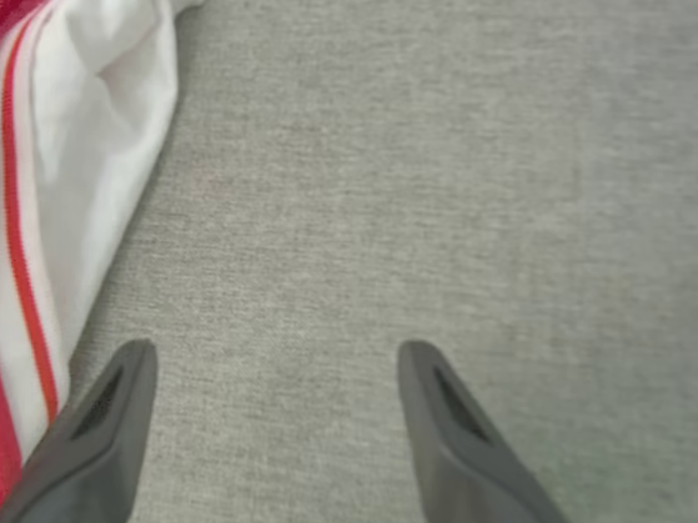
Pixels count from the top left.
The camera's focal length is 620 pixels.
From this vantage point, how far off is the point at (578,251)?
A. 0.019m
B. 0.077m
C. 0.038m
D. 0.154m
D
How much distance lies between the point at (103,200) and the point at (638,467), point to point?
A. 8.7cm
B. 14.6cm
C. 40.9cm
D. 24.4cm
B
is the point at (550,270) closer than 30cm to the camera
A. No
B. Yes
B
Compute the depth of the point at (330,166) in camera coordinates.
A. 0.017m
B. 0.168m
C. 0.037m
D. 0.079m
B
